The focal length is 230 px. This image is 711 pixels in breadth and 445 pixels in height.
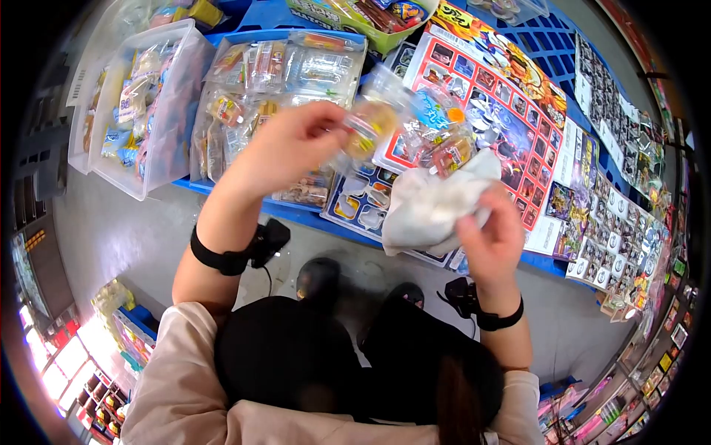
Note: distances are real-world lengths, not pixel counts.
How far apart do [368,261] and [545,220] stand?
449 millimetres

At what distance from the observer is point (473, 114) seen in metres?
0.285

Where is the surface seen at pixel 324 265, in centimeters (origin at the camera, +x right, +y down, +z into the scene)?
(-7.3, 8.0, 50.7)

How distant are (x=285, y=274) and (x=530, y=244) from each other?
617 millimetres

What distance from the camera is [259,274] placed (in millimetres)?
614

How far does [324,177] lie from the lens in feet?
1.103

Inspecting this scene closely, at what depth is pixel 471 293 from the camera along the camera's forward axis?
0.863 feet

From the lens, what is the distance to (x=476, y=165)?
0.301m

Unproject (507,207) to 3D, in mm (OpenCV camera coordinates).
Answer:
(127, -19, 161)

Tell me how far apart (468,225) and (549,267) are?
0.482 metres

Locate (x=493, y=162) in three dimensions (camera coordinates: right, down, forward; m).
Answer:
(0.212, -0.104, 0.296)

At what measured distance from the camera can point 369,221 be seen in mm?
378

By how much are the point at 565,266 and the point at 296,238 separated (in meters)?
0.743

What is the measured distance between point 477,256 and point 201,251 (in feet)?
0.859

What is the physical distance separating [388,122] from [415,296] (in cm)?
44.2

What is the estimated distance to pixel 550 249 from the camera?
15.78 inches

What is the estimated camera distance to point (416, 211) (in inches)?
8.82

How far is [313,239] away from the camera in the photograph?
544 millimetres
